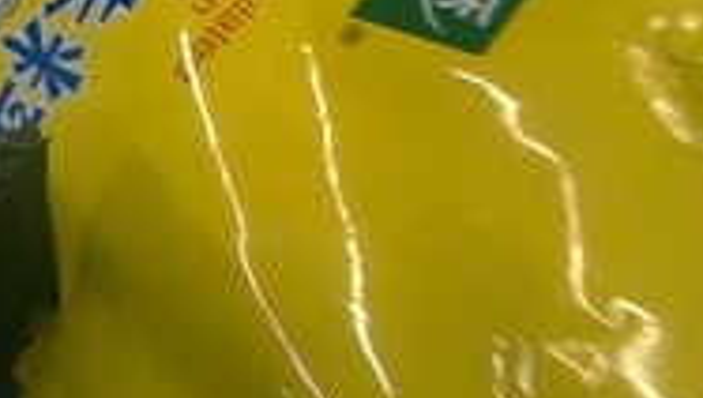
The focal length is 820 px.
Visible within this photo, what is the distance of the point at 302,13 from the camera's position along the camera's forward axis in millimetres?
108

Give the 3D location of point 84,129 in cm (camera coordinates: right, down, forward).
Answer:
(-3.5, -0.9, 10.6)

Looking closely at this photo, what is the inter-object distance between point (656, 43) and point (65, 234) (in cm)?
7.4

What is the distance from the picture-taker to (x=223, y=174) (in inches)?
4.00

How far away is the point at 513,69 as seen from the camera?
0.100 meters

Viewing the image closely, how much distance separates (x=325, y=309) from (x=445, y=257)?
15mm

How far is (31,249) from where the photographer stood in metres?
0.085

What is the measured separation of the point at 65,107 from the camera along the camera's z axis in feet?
0.358

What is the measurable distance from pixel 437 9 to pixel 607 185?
31mm

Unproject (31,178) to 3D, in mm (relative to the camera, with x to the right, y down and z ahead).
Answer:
(-33, -2, 84)

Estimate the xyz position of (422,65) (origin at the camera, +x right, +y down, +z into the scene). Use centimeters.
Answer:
(0.9, -1.7, 10.2)

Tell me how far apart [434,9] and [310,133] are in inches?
0.90

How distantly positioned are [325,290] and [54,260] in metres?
0.030

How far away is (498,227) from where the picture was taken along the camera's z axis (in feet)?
0.310

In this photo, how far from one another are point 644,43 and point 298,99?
0.142 ft

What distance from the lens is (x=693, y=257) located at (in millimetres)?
91

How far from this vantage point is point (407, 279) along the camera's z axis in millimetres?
96

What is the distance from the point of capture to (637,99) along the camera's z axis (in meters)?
0.096
